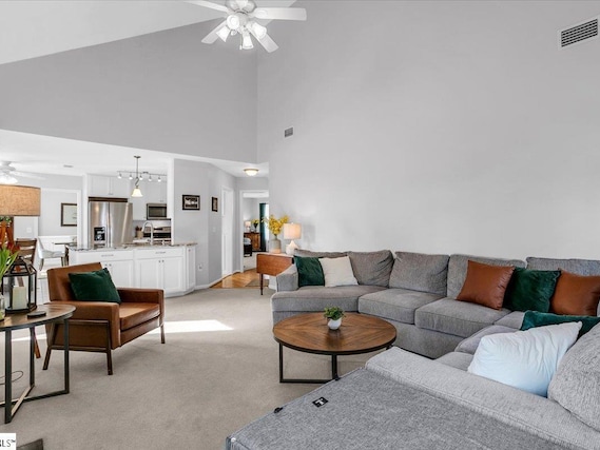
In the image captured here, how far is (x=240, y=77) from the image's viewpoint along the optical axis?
6462 millimetres

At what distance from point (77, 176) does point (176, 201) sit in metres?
4.34

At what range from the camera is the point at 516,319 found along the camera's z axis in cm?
262

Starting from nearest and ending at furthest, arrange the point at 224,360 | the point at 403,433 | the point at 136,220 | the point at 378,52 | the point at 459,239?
1. the point at 403,433
2. the point at 224,360
3. the point at 459,239
4. the point at 378,52
5. the point at 136,220

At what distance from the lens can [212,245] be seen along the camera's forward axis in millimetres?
6973

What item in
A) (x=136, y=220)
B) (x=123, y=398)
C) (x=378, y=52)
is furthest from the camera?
(x=136, y=220)

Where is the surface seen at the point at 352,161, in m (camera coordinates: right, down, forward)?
(0.75, -0.90, 4.97)

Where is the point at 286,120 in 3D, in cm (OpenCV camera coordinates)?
(-24, -181, 604)

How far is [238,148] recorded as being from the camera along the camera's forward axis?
6.43 metres

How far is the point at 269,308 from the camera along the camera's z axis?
16.7 ft

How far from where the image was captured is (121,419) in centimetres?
221

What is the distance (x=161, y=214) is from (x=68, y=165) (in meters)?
2.12

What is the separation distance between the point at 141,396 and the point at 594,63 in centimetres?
448

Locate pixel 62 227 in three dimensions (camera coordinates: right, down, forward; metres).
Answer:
(-6.08, 0.05, 8.98)

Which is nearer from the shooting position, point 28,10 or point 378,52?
point 28,10

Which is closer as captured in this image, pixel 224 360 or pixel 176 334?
pixel 224 360

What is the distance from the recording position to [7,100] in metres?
4.34

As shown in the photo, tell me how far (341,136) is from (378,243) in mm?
1678

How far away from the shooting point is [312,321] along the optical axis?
9.26ft

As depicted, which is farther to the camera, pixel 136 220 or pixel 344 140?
pixel 136 220

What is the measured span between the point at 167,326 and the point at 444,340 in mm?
3119

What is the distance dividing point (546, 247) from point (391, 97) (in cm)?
249

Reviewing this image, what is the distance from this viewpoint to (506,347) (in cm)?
132
